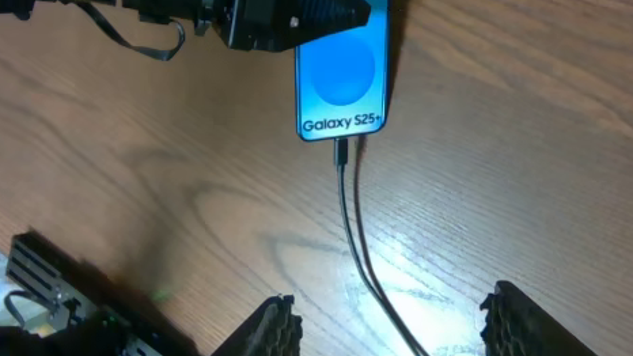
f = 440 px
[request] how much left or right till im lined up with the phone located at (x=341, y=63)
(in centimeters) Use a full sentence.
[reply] Seen from the wrist camera, the phone located at (x=341, y=63) is offset from the fingertips by 2.8 centimeters left.
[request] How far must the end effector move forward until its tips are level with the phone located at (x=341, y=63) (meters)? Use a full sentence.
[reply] The forward offset of the phone located at (x=341, y=63) from the gripper's fingertips along the tool axis is 0.274 meters.
